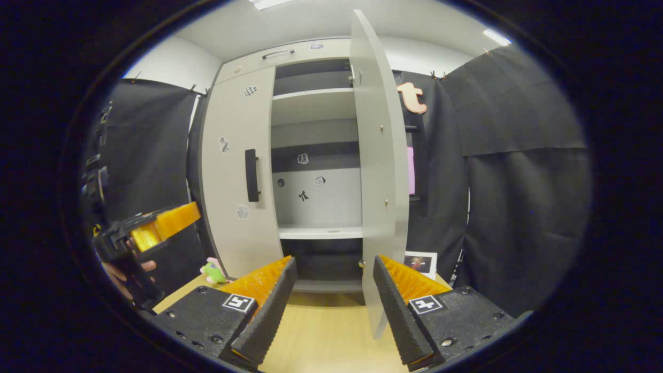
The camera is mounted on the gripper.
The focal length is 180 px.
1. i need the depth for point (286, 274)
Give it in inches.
The depth is 4.4 inches.
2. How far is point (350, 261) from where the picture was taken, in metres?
Point (350, 261) sits about 0.640 metres away.
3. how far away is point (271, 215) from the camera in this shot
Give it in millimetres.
About 434 millimetres.
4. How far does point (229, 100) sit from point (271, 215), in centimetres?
They're about 44.1 centimetres apart.
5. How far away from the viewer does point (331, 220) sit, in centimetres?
Roughly 67.2 centimetres from the viewpoint.
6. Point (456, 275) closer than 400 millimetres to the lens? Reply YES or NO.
NO
